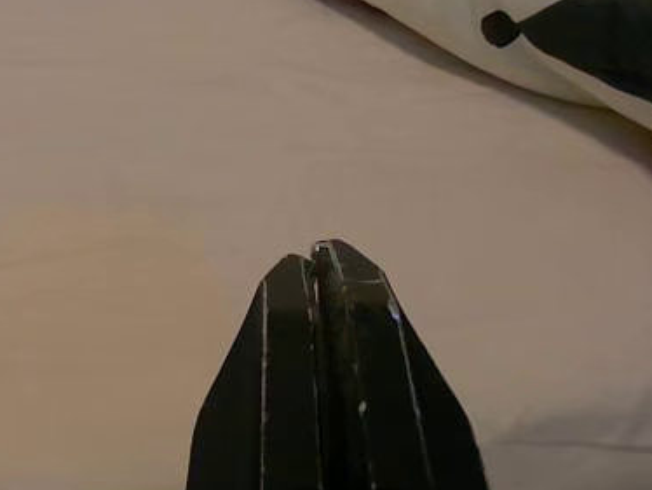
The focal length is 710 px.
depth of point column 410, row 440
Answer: roughly 71 millimetres
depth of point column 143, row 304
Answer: roughly 274 millimetres
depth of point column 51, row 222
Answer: roughly 292 millimetres
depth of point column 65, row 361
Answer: roughly 258 millimetres
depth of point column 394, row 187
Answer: roughly 314 millimetres
